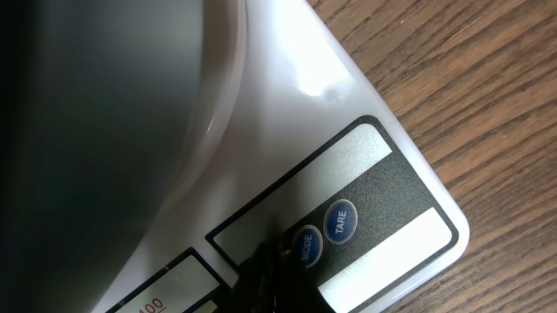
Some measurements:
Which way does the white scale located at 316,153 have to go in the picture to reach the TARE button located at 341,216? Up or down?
down
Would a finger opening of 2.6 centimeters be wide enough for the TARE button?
yes
